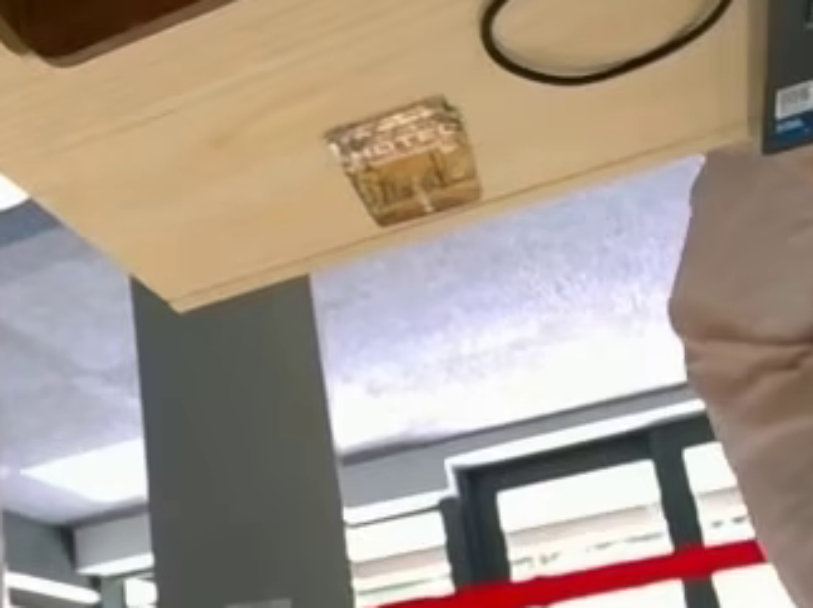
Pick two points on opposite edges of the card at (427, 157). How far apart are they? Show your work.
Real span ≈ 5.8 cm
Edges: (350, 183), (470, 144)
Apparent span = √((470 - 350)² + (183 - 144)²) = 126 px
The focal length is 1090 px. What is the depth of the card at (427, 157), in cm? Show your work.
Distance from the camera = focal length · real span / apparent span = 1090 · 5.8 / 126 = 50.2 cm
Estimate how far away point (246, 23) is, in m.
0.41
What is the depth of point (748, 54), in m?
0.47
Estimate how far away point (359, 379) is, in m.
2.83
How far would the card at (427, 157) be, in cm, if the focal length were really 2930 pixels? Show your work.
Distance from the camera = focal length · real span / apparent span = 2930 · 5.8 / 126 = 134.9 cm
